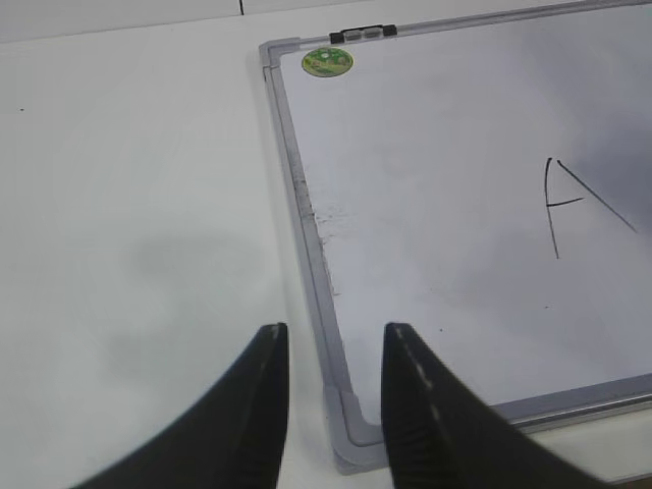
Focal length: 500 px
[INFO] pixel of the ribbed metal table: not visible
[INFO] the spot at pixel (586, 165) z distance from camera (cm): 42.0
[INFO] Euclidean distance the spot at pixel (232, 302) to the spot at pixel (569, 156) (cm): 30.4
[INFO] white table pixel: (132, 204)
